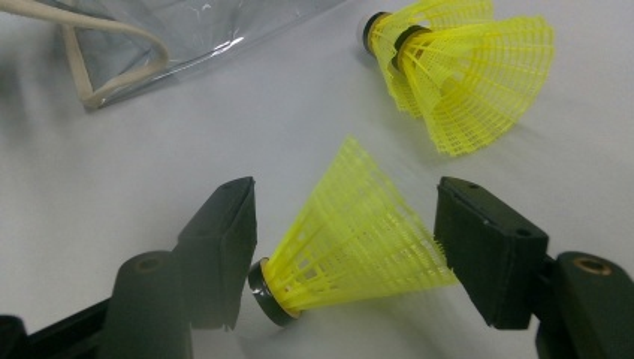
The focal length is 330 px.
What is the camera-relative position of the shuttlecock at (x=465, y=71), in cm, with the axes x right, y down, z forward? 8.1, -5.9, 17.4
